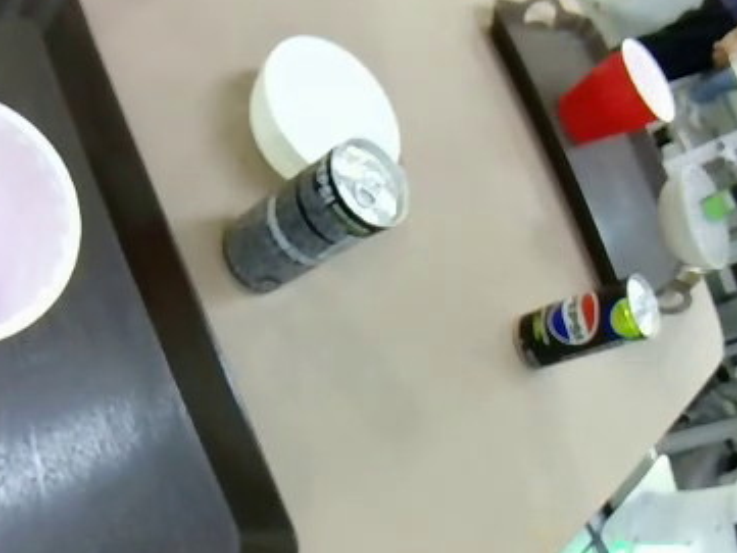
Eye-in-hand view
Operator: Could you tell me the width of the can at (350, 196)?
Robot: 4.6 cm
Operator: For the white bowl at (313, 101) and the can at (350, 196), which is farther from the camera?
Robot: the white bowl
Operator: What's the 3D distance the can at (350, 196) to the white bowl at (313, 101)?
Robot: 12.9 cm
